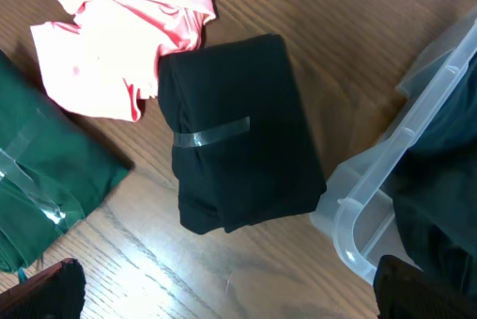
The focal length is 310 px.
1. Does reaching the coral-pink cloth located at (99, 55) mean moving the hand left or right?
Left.
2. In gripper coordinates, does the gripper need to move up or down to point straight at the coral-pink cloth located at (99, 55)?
Up.
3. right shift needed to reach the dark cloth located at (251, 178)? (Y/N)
Y.
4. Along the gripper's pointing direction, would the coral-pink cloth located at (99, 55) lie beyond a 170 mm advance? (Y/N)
Y.
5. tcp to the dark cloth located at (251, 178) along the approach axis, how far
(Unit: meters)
Around 0.167 m.
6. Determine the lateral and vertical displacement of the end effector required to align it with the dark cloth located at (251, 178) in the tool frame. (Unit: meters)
Right: 0.025 m; down: 0.057 m.
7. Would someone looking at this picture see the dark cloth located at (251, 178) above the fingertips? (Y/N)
Y.
